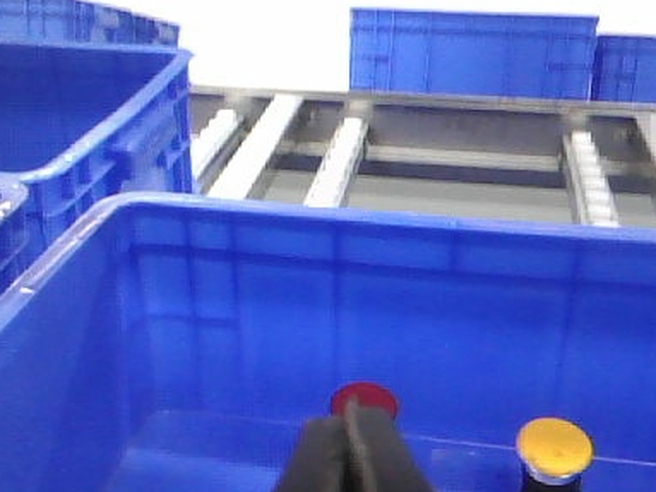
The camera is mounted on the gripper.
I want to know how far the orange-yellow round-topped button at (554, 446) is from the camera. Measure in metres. approx. 0.443 metres
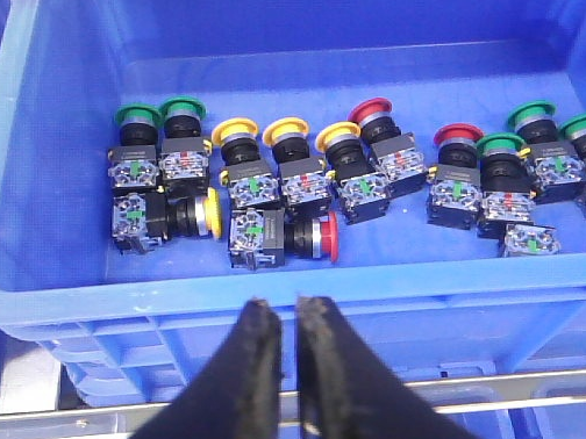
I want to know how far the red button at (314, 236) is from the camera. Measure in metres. approx. 0.395 metres
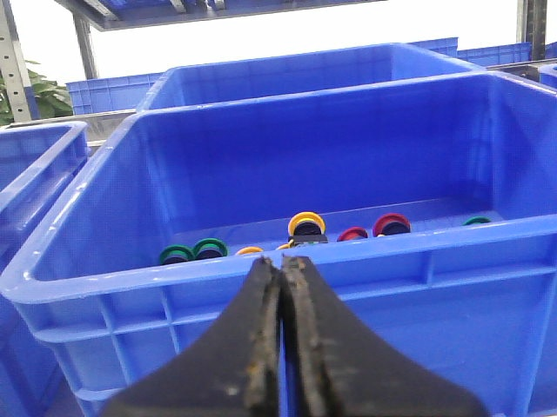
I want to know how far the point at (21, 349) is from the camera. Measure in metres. approx. 0.303 metres
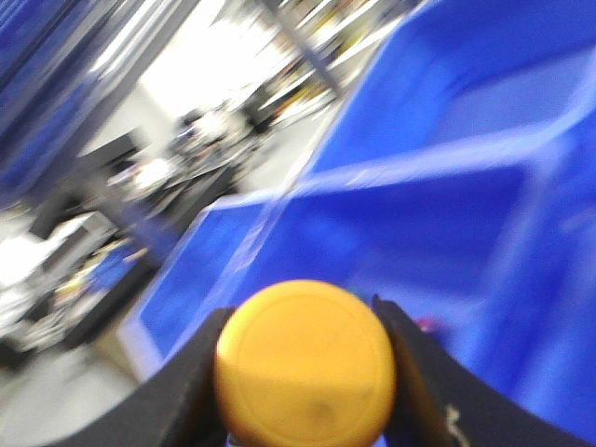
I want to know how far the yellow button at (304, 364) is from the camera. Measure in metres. approx. 0.090 metres
